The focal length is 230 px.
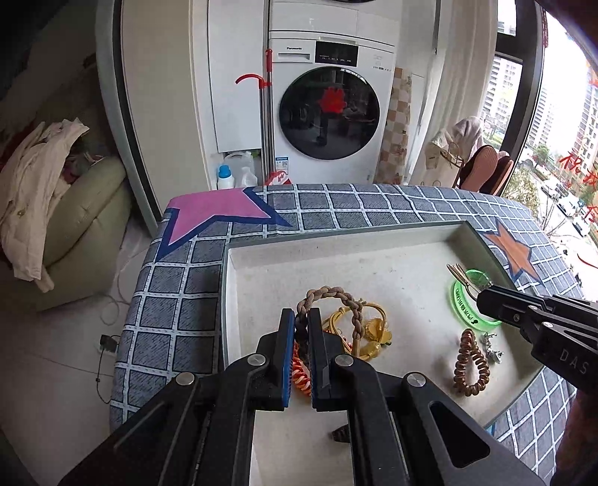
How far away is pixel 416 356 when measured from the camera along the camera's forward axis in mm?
164

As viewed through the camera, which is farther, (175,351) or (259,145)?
(259,145)

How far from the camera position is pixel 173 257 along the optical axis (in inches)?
9.15

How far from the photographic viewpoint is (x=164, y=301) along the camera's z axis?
196 mm

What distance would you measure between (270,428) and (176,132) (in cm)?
86.4

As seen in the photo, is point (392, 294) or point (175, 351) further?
point (392, 294)

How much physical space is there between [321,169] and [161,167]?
795mm

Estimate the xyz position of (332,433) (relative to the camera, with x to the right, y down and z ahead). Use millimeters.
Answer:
(21, 124, 125)

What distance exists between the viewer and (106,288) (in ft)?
2.158

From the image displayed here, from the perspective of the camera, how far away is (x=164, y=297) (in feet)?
0.650

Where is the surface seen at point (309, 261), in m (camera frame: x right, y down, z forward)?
(0.008, 0.005, 0.229)

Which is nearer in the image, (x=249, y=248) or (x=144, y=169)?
(x=249, y=248)

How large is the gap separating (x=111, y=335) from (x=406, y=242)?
1.026 m

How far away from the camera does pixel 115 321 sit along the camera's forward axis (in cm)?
69.6

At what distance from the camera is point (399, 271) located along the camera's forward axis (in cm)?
22.5

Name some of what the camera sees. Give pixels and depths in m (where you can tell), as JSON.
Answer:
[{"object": "braided tan bracelet", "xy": [329, 292]}, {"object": "small metal charm", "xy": [489, 351], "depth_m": 0.157}, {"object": "shallow tray", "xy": [336, 239], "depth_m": 0.221}, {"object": "washing machine", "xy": [329, 108], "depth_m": 0.915}]

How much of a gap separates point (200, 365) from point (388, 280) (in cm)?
19.0

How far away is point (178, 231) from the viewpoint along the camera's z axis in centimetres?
26.0
